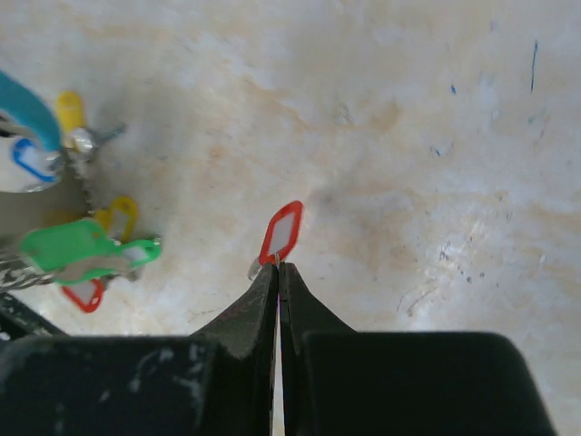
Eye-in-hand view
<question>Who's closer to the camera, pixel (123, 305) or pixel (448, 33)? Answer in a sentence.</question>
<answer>I'd say pixel (448, 33).</answer>
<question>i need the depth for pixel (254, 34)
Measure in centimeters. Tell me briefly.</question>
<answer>Approximately 21.9 cm.</answer>
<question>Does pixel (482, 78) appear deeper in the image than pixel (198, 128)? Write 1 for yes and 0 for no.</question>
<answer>0</answer>
